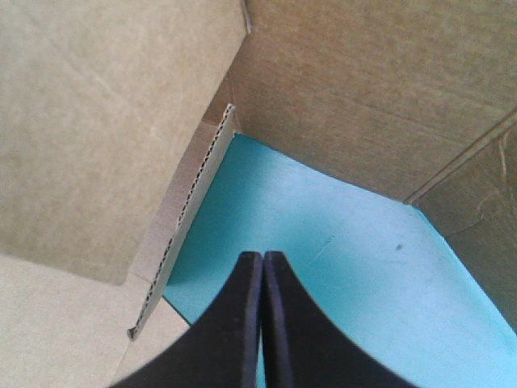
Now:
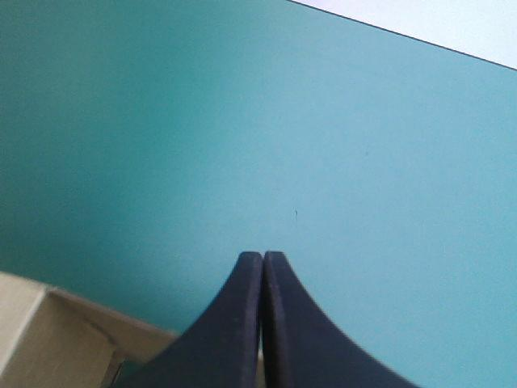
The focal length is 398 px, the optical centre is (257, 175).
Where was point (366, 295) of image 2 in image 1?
out of view
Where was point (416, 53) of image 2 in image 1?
out of view
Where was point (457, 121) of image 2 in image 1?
out of view
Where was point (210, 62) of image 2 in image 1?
out of view
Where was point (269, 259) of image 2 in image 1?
on the gripper
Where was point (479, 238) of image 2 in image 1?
out of view
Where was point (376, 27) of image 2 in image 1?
out of view
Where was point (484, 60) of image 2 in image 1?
out of view
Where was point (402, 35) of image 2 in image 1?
out of view
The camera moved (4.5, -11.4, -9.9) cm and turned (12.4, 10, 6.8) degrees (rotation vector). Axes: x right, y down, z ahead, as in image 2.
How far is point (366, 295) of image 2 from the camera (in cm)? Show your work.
Same point in image 1: out of view, so can't triangulate
Estimated depth ≈ 33.9 cm
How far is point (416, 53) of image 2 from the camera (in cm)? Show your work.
Same point in image 1: out of view, so can't triangulate
Estimated depth ≈ 41.8 cm
